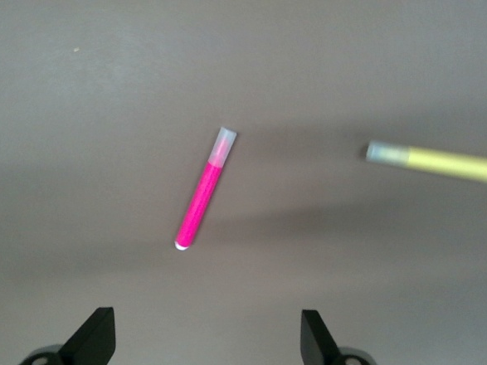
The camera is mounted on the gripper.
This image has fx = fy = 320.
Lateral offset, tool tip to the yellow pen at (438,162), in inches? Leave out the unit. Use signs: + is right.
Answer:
8.2
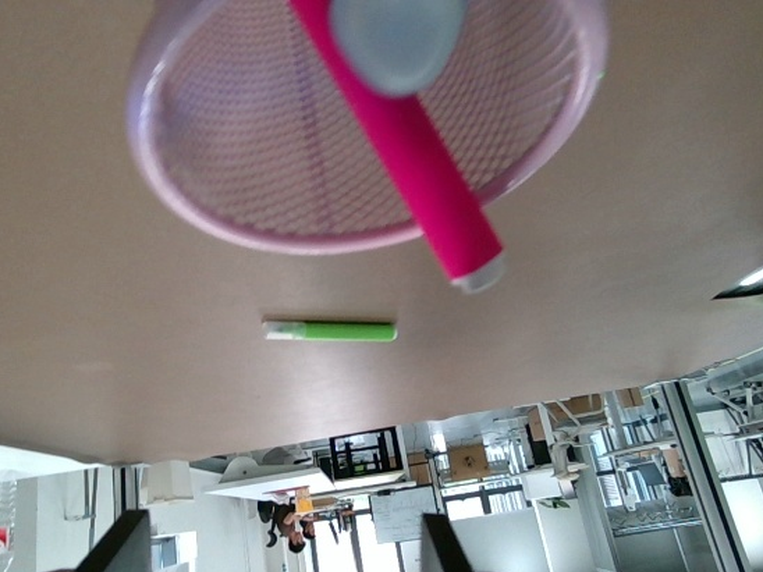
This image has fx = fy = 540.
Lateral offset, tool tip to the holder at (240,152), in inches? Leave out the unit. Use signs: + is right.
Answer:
-0.4
